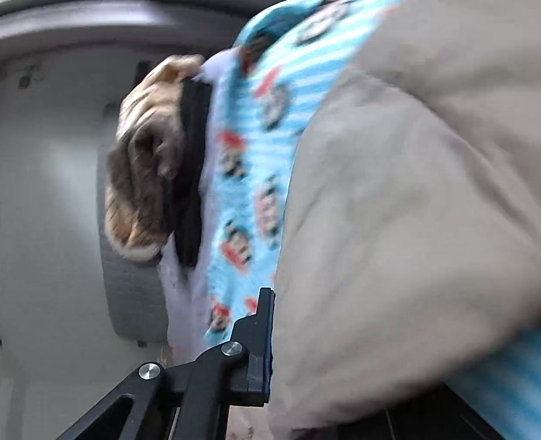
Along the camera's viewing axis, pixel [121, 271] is 130 centimeters out.
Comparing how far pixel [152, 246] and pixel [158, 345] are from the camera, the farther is pixel [158, 345].
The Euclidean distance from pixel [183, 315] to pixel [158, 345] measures 91 centimeters.
